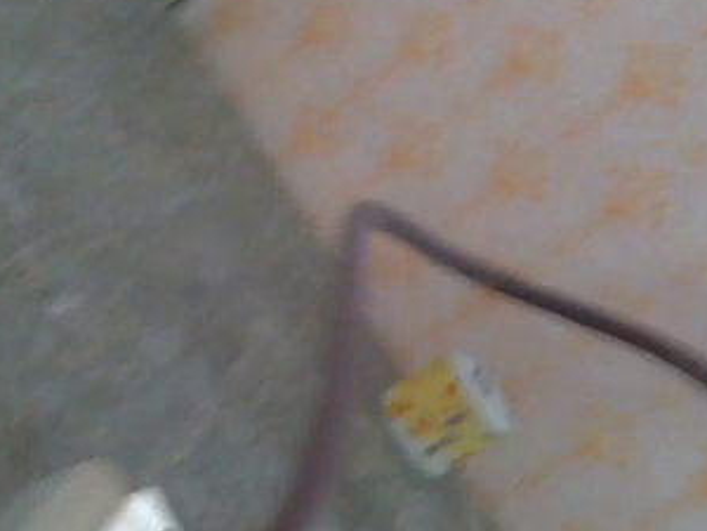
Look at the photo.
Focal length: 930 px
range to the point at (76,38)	0.63 m
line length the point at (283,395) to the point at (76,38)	0.28 m
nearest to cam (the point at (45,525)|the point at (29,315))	the point at (45,525)
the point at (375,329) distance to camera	0.75 m
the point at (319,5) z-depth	0.84 m
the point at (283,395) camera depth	0.56 m
